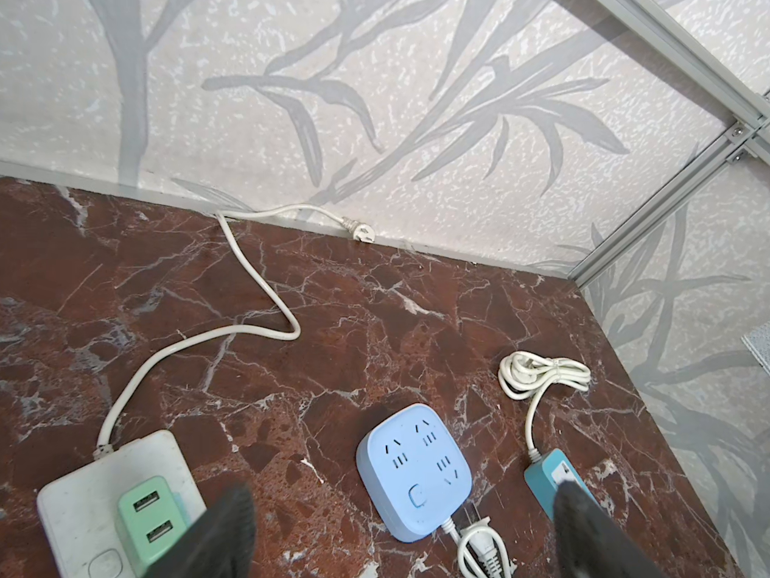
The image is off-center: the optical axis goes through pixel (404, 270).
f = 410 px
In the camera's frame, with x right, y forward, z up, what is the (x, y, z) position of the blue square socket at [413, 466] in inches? 0.3, 15.3, -6.7
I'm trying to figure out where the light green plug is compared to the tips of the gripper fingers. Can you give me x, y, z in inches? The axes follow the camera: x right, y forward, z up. -5.7, 5.6, -3.3
